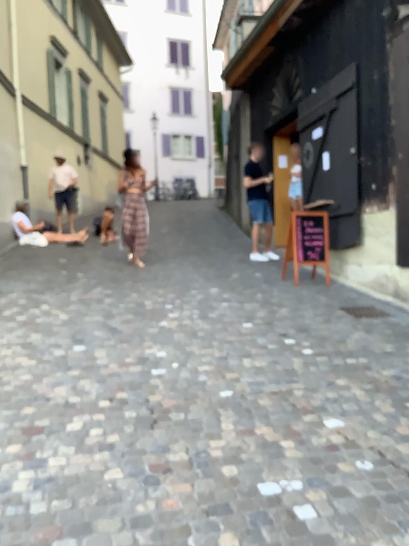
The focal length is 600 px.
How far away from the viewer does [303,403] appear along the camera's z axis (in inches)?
138

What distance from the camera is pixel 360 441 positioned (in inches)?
117

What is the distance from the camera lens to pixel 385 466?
106 inches

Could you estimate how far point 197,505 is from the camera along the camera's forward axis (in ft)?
7.88

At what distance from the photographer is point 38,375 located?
13.2ft

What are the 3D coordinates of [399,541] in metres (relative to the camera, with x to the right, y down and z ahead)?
(0.72, 0.99, 2.14)

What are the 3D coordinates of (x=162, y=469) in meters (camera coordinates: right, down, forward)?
(-0.19, 0.89, 2.70)

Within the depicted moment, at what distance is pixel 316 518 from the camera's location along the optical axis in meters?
2.30

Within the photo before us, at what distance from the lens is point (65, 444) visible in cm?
296

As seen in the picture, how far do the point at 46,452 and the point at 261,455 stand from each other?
1035 mm

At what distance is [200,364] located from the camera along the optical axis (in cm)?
426

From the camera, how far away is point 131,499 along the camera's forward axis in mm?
2442

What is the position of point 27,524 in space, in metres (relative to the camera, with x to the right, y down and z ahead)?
(-0.68, 0.96, 2.27)

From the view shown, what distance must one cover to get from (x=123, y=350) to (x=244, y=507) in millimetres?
2361
